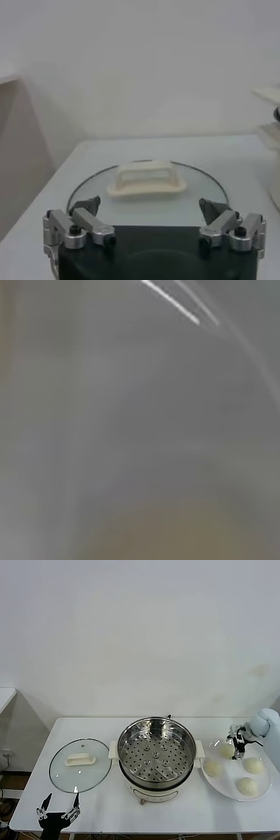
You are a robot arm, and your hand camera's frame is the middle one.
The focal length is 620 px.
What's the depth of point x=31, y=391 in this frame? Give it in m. The depth is 0.237 m.
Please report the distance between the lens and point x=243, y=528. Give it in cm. Looks like 26.0 cm.
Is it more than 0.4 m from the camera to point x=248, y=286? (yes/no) no
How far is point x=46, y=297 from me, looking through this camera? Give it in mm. Point x=46, y=297 sits about 239 mm away.
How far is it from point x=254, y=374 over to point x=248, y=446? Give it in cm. I get 3.0 cm.
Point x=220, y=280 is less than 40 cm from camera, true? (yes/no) yes
